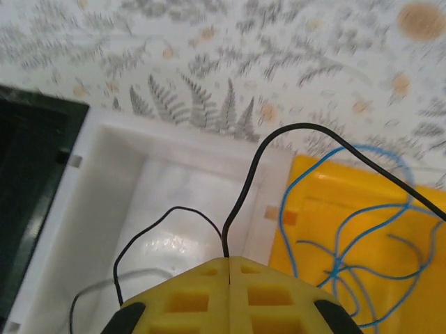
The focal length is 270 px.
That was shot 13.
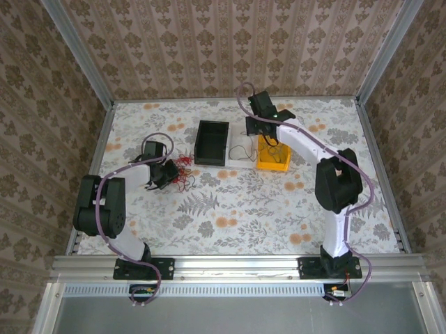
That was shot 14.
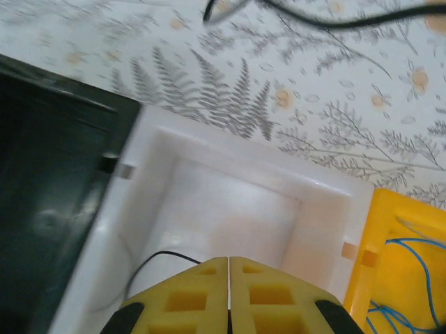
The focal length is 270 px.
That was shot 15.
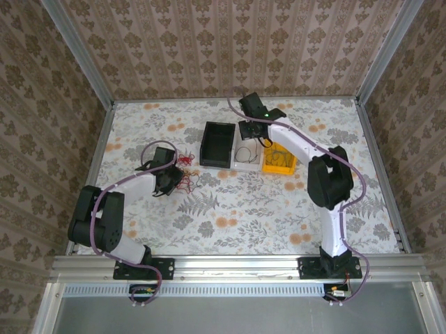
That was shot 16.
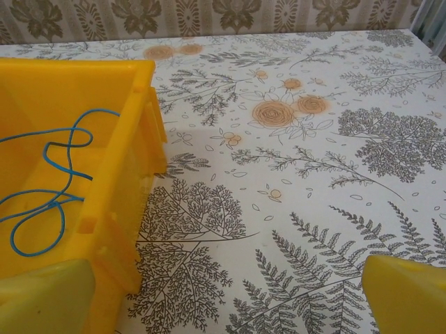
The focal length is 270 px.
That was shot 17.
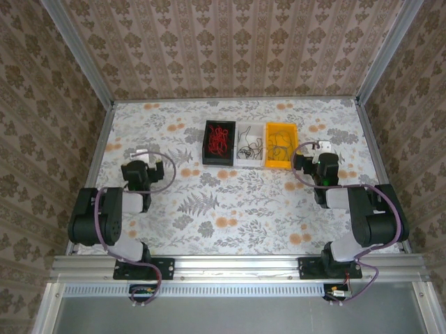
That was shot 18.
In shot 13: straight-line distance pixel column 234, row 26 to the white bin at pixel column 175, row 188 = 16.1 cm
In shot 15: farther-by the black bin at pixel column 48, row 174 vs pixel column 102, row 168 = 6.7 cm
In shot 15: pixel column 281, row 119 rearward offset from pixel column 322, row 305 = 15.6 cm
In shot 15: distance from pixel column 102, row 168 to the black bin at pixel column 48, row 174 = 9.8 cm
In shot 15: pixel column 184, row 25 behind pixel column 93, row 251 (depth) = 10.2 cm
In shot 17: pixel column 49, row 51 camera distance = 35.6 cm
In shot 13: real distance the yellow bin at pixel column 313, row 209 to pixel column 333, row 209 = 1.6 cm
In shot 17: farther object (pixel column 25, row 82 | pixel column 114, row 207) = Pixel column 25, row 82
